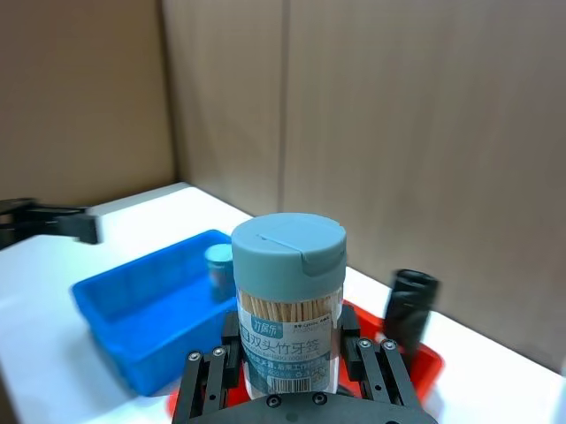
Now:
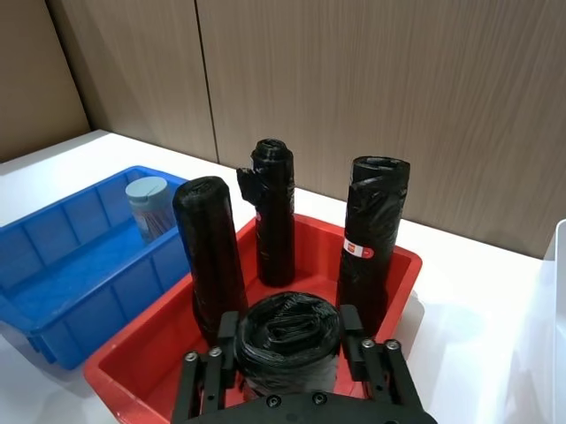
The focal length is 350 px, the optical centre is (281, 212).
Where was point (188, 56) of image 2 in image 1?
[269, 141]
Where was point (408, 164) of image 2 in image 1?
[436, 283]
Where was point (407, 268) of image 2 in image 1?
[430, 365]
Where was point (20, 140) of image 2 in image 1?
[122, 185]
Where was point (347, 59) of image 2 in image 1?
[402, 170]
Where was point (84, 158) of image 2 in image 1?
[168, 207]
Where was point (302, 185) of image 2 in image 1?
[350, 264]
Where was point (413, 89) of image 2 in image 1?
[457, 205]
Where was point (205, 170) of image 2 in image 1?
hidden
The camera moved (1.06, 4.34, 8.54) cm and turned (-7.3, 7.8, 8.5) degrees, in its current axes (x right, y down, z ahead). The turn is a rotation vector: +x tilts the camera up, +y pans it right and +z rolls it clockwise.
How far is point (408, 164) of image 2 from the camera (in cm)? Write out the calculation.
Same point in image 1: (436, 283)
Lens distortion: small
Without the rotation = (436, 283) rotated by (7.3, -7.8, -8.5) degrees = (385, 217)
Disparity in y = 217 − 164 = 53 px
Pixels from centre = 217 − 212 = 5 px
Depth = (focal length × move down − pixels from centre × move ahead) ÷ disparity = (350 × 4.34 − 5 × 8.54) ÷ 53 = (1519 − 42.7) ÷ 53 = 1476.3 ÷ 53 = 27.9 cm
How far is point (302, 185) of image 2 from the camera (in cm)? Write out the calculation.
Same point in image 1: (350, 264)
Lens distortion: small
Without the rotation = (350, 264) rotated by (7.3, -7.8, -8.5) degrees = (305, 212)
Disparity in y = 212 − 185 = 27 px
Pixels from centre = 212 − 212 = 0 px
Depth = (focal length × move down − pixels from centre × move ahead) ÷ disparity = (350 × 4.34 − 0 × 8.54) ÷ 27 = (1519 − 0) ÷ 27 = 1519 ÷ 27 = 56.3 cm
